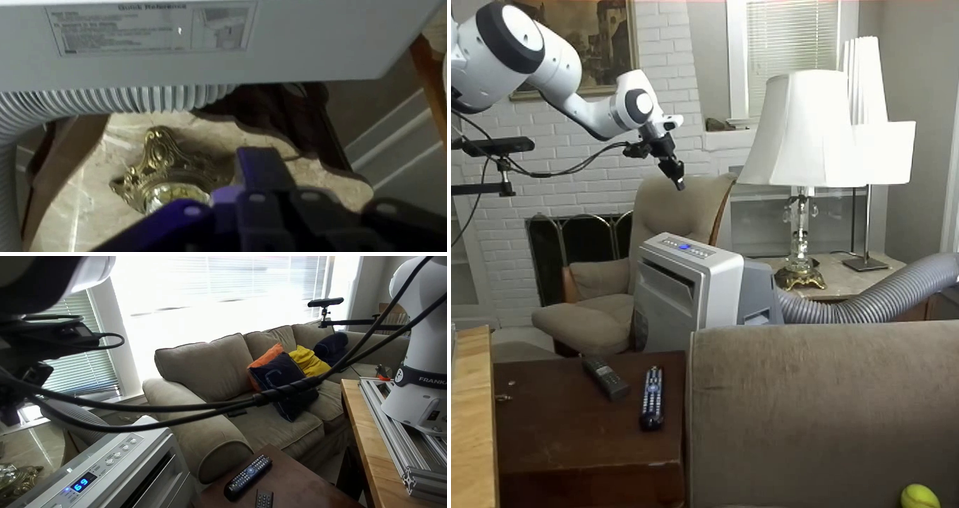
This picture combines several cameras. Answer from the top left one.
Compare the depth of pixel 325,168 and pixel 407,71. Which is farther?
pixel 407,71
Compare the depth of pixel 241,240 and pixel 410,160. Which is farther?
pixel 410,160
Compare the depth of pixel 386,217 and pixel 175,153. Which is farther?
pixel 175,153
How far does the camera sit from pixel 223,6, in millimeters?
338
